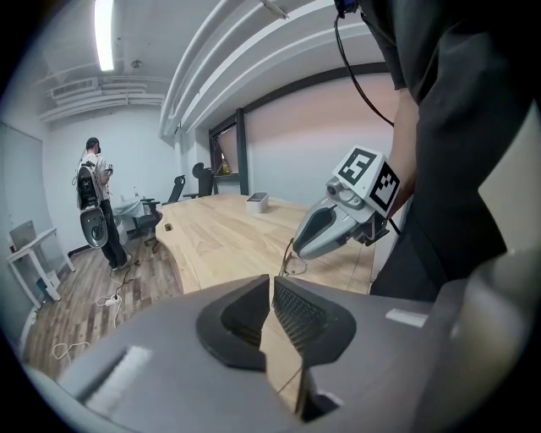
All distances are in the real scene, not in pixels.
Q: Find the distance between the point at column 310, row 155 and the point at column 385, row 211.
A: 1.085 m
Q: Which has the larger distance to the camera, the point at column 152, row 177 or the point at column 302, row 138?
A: the point at column 152, row 177
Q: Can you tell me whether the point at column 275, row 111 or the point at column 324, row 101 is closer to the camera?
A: the point at column 324, row 101
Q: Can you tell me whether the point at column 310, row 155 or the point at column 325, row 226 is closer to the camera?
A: the point at column 325, row 226
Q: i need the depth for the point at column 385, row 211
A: 0.142 m
